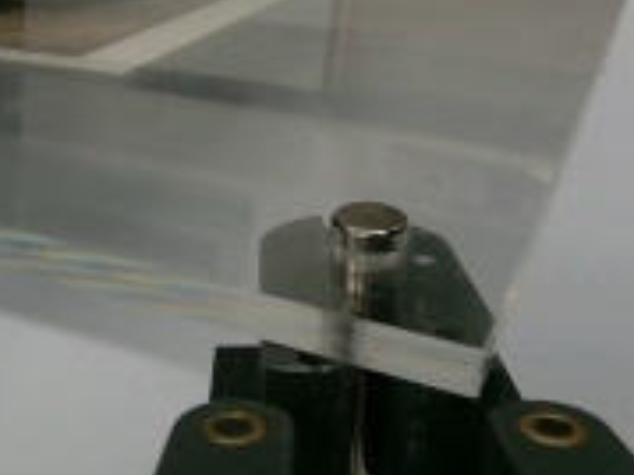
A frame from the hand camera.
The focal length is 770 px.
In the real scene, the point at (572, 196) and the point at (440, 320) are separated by 13 centimeters, point to point.
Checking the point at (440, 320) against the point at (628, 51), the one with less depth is the point at (440, 320).
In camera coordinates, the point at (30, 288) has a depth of 19 centimeters.
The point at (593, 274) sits 18 centimeters from the camera.
